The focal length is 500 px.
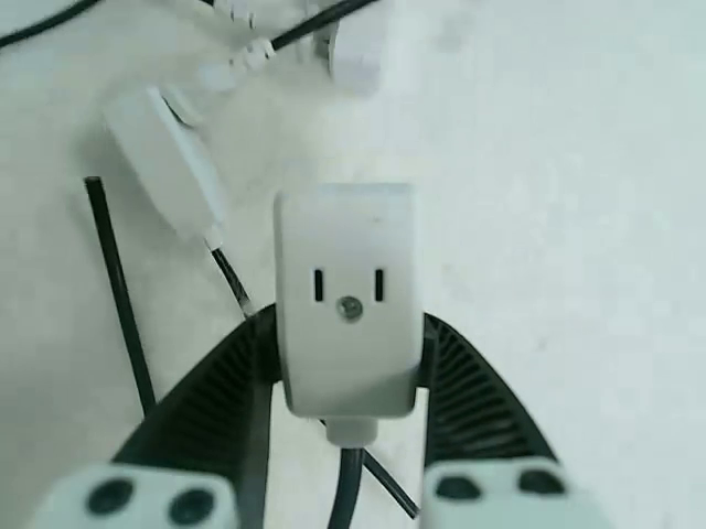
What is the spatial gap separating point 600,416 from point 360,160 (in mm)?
141

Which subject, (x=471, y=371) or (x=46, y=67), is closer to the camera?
(x=471, y=371)

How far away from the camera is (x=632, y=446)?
0.204m

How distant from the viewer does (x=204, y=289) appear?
0.188 meters

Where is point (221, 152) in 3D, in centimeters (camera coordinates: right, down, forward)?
(-5.3, -4.2, 18.8)

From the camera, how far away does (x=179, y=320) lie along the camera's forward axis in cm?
18.7

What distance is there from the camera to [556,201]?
0.655 feet

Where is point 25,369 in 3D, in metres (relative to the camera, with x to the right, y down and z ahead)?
(-0.123, 0.039, 0.182)

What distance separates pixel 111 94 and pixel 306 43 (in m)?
0.074

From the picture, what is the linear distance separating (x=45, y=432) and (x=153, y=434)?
0.429 ft

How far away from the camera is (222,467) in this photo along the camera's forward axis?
8.1 cm

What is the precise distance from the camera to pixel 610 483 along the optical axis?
0.665 ft

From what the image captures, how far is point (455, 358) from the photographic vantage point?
0.113 metres

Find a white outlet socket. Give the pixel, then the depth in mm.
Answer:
[348,289], 112 mm

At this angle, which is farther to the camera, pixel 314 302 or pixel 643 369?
pixel 643 369

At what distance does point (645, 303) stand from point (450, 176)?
0.096 meters

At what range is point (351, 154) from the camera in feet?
0.630

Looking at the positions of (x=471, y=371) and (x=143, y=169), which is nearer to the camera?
(x=471, y=371)
